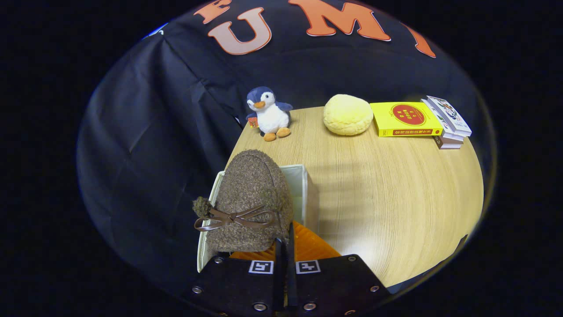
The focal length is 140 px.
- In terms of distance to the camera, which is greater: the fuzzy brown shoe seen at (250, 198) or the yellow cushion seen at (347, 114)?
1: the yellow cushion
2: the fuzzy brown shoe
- 1
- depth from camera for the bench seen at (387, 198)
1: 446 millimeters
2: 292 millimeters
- 2
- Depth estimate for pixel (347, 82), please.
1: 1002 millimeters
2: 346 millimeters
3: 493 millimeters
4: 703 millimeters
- 3
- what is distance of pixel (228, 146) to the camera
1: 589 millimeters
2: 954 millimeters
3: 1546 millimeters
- 2
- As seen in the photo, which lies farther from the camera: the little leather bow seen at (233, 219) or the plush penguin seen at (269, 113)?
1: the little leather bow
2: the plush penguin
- 2
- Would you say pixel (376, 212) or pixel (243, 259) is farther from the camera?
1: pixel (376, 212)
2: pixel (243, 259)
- 1
